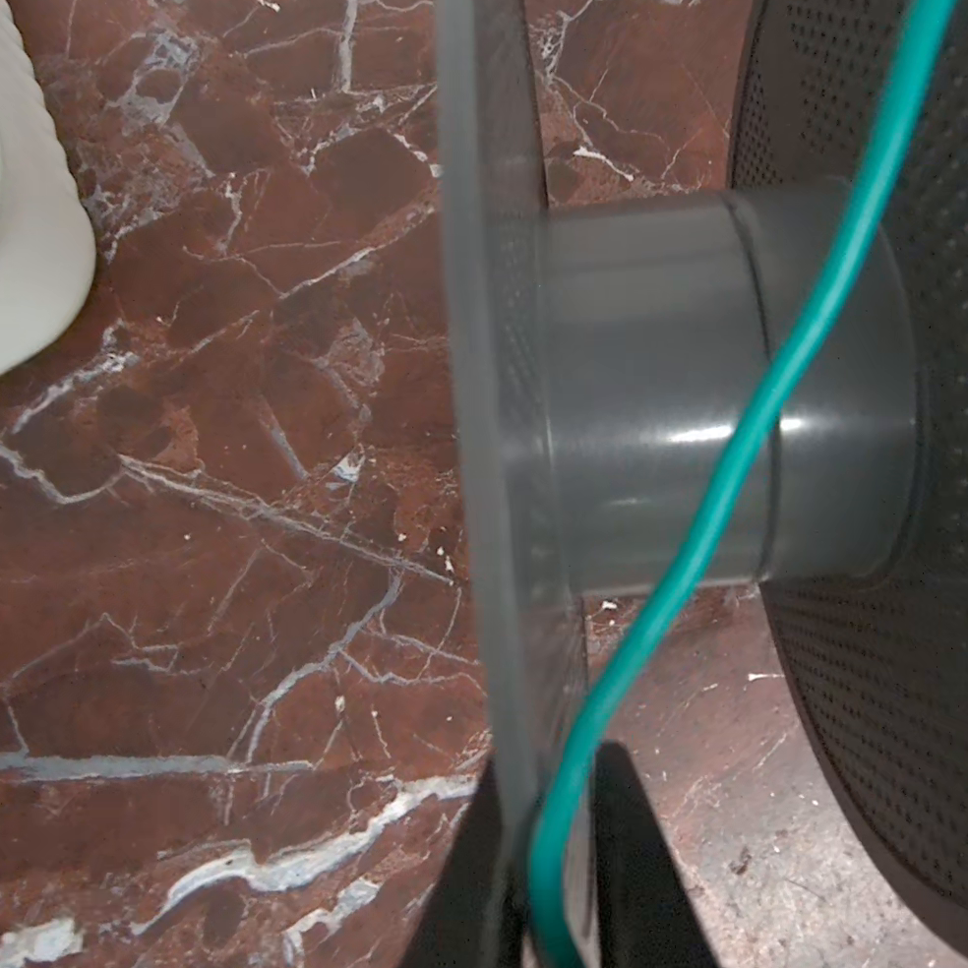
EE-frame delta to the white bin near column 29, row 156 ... 18.9 centimetres to the left; 5.6 centimetres up; 19.3 centimetres forward.
